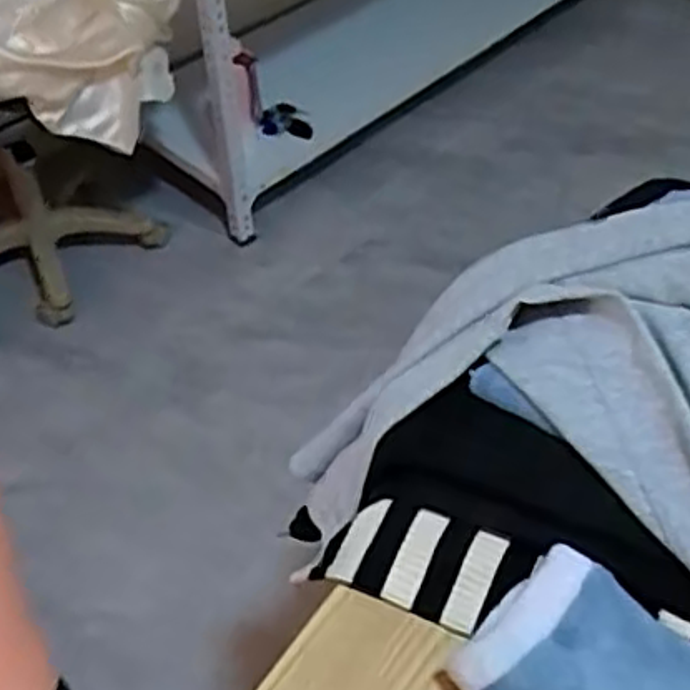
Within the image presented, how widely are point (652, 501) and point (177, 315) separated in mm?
1277

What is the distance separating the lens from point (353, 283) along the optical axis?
1.764 meters

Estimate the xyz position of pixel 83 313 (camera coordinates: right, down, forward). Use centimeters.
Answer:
(-46.8, -5.7, 169.7)

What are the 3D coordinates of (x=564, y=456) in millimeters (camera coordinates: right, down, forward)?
(135, 68, 577)

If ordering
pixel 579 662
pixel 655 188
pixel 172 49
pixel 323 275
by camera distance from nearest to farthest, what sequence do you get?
pixel 579 662, pixel 655 188, pixel 172 49, pixel 323 275

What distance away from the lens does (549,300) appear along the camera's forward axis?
0.633m

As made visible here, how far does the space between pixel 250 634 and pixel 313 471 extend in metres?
0.626

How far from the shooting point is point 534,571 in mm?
559

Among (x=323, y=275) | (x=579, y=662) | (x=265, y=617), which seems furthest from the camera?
(x=323, y=275)

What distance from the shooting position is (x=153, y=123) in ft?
5.956

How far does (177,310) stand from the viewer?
1730 mm

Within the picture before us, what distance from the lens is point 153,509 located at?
1.463 m

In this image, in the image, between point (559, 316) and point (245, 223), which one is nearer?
point (559, 316)

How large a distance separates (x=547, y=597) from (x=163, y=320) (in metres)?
1.254

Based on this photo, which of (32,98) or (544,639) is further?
(32,98)

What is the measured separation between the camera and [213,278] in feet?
5.956

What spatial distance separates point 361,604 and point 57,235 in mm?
1344

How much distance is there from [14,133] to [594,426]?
3.783ft

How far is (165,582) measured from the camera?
1.376 metres

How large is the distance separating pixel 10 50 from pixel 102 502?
68.2cm

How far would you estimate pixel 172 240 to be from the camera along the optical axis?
1.864 metres

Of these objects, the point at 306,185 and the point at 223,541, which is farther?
the point at 306,185

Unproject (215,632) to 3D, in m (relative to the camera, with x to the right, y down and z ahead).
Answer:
(-0.179, 0.398, 1.318)
